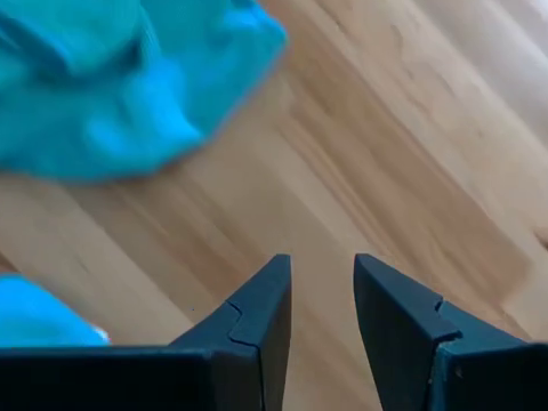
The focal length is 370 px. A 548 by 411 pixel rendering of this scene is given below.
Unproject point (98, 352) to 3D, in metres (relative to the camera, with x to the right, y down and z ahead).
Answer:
(-0.017, 0.014, 0.036)

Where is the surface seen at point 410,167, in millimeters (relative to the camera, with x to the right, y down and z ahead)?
(80, -22, 213)

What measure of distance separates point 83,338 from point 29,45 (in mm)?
138

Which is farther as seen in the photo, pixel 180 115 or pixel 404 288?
pixel 180 115

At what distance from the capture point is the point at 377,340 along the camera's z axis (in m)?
0.084

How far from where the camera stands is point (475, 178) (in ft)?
0.705

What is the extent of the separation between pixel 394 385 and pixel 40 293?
6.71 inches

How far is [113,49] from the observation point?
18.3 centimetres

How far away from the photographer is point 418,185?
212mm

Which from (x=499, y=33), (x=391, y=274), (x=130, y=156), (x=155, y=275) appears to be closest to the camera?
(x=391, y=274)

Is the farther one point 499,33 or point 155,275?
point 499,33

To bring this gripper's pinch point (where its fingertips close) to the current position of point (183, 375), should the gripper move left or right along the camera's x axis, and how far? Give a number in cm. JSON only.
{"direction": "left", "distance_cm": 2.5}

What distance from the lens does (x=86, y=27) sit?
178 millimetres

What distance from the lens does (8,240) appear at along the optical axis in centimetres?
19.6

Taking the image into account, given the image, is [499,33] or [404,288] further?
[499,33]

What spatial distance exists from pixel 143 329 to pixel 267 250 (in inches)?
3.04

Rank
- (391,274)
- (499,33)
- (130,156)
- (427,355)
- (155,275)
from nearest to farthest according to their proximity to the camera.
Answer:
(427,355) < (391,274) < (130,156) < (155,275) < (499,33)

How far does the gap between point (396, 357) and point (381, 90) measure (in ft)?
0.581

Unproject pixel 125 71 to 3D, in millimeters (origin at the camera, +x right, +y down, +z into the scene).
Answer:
(-73, -66, 186)

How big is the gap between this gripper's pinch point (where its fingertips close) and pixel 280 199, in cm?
10.2

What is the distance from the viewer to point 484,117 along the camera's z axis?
218mm

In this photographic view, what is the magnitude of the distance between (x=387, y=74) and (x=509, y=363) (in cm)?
20.4

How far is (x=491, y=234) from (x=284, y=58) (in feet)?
0.525

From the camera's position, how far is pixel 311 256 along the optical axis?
8.10 inches

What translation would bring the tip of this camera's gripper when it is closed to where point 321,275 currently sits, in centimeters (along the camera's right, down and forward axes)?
(1.0, 2.0, 9.7)

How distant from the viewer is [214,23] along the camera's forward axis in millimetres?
205

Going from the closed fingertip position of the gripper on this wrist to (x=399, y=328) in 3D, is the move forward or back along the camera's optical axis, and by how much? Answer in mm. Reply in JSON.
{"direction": "back", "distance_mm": 37}
